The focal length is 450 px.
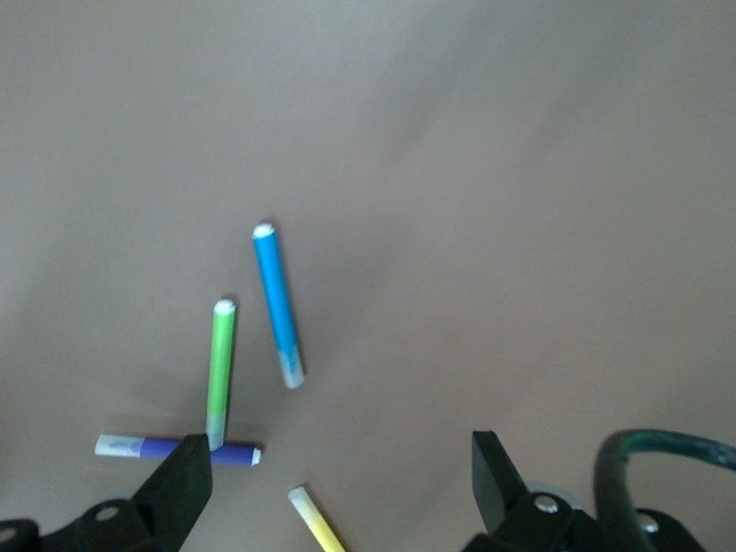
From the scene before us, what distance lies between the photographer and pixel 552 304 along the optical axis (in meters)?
0.369

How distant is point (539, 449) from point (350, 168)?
314 millimetres

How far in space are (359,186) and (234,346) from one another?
0.526ft

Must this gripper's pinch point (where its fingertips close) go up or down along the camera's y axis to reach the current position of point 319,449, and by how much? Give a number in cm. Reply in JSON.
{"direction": "down", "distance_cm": 9.2}

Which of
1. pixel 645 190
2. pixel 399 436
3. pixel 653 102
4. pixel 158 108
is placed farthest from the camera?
pixel 399 436

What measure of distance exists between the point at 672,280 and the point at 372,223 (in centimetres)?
26.0

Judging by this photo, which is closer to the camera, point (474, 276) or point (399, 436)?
point (474, 276)

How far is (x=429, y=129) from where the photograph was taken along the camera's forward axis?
315mm

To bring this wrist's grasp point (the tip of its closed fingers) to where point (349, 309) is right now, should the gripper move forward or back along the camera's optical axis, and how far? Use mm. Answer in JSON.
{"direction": "forward", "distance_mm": 190}

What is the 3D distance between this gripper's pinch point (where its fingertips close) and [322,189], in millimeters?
202

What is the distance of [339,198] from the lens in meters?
0.324

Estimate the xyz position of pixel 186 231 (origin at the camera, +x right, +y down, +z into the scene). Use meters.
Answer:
(-0.133, -0.034, 0.322)

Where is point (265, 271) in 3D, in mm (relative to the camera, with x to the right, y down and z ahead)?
(-77, -4, 324)

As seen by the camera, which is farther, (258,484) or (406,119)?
(258,484)

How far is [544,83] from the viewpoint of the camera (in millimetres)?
312

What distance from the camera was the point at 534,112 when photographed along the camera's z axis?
31.7 centimetres

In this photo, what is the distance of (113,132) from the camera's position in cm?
29.7

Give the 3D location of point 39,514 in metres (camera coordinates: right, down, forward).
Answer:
(-0.290, 0.208, 0.387)

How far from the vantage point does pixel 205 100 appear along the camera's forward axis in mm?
295

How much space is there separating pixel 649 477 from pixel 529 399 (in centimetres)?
17.1

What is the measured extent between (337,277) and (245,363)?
0.104 meters

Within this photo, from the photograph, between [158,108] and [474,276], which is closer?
[158,108]

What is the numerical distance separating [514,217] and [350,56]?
16.7 centimetres

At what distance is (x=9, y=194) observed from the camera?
0.996 feet

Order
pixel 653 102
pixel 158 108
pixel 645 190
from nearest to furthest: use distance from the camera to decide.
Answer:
pixel 158 108, pixel 653 102, pixel 645 190

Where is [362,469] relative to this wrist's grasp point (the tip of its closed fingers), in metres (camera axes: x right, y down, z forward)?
(0.004, 0.116, 0.243)

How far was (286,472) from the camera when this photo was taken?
399 millimetres
